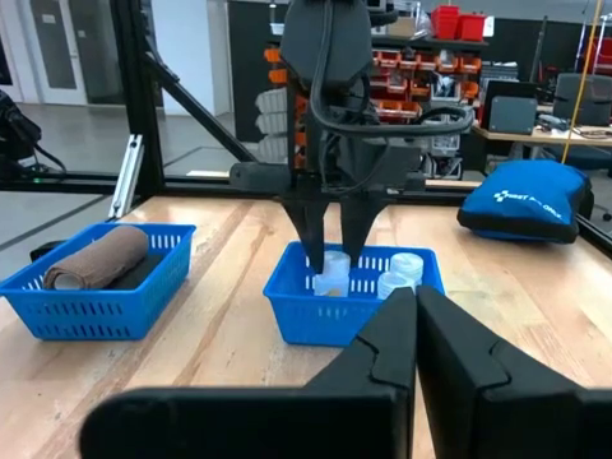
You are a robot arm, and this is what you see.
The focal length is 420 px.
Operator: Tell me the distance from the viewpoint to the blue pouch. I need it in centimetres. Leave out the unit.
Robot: 57.4
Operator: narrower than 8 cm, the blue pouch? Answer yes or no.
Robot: No.
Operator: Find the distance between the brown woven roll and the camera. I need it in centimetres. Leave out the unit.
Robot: 35.2
